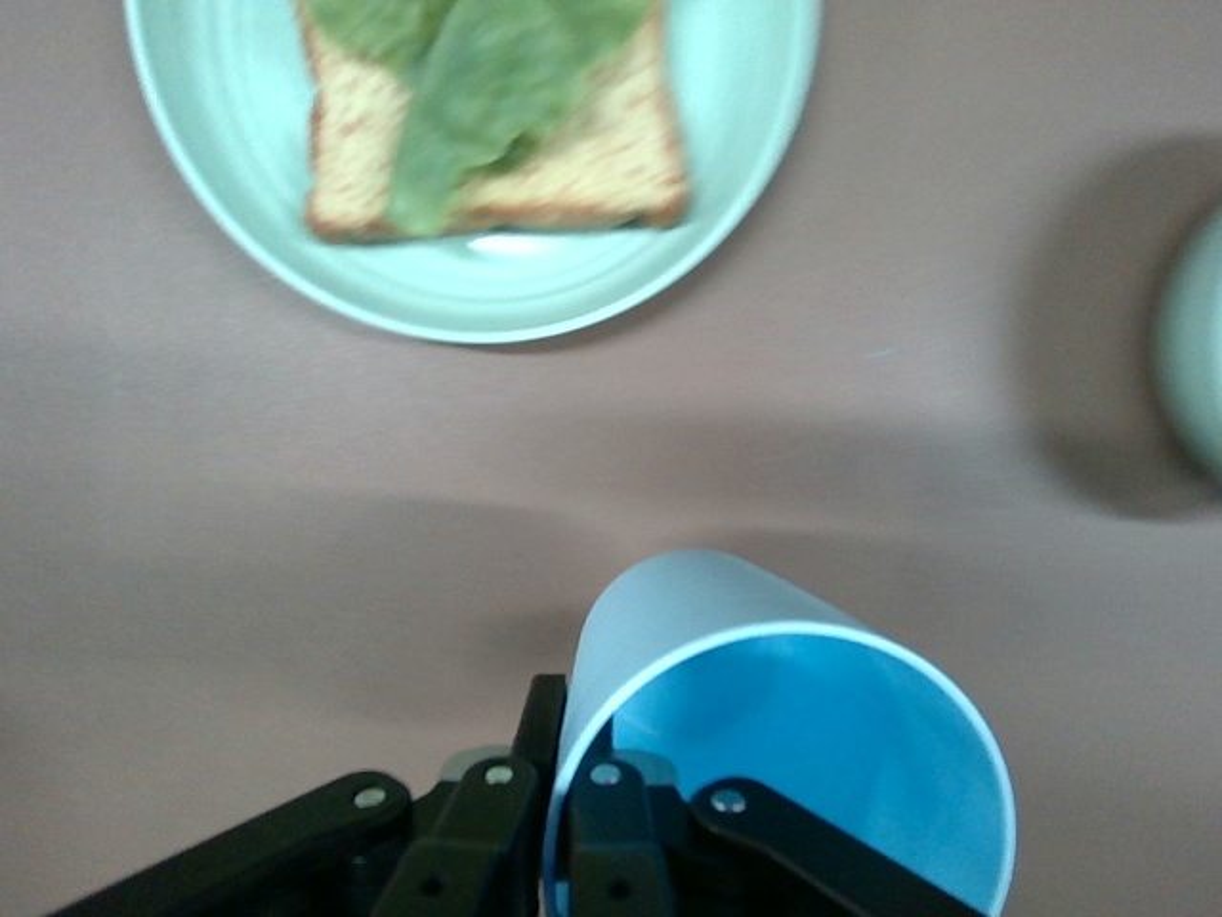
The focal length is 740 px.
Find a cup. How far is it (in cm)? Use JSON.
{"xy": [718, 669], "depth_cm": 20.9}
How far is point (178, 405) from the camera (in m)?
0.248
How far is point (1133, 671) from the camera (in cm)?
27.3
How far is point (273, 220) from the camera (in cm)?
22.9
